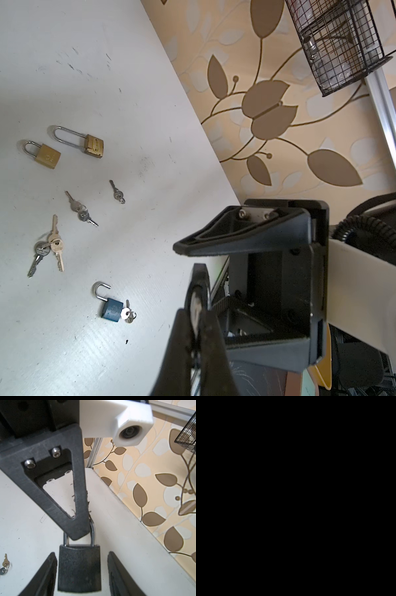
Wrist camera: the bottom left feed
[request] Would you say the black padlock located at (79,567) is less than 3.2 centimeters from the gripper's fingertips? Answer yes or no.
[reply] Yes.
